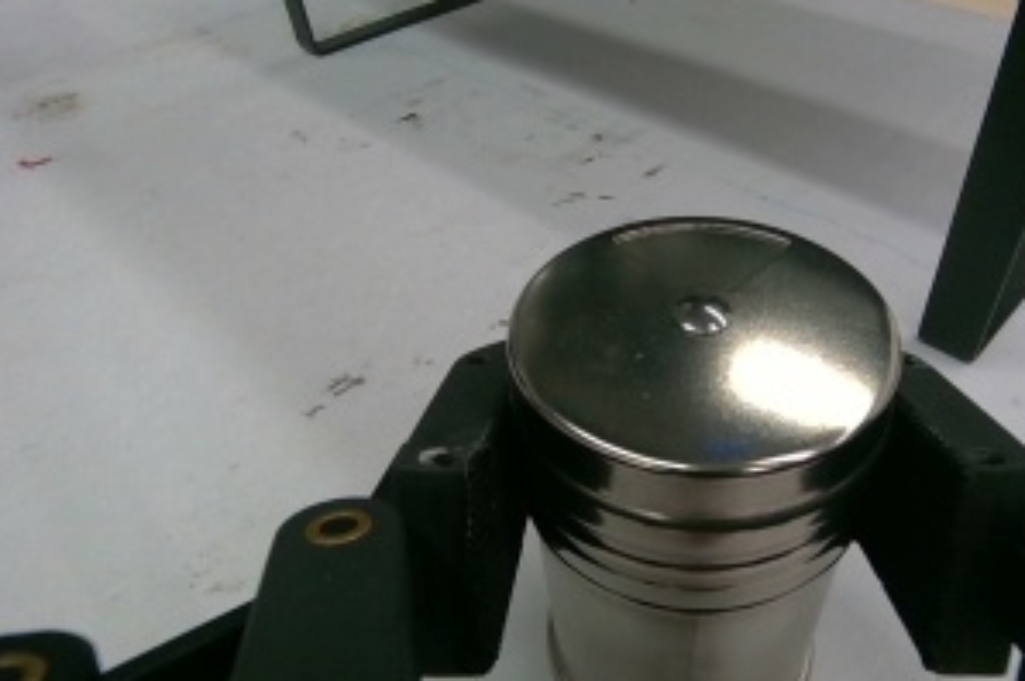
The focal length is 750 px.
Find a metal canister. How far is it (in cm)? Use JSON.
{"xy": [703, 338], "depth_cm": 6.6}
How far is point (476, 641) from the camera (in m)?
0.072
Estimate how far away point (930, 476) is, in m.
0.073
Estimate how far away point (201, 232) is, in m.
0.236
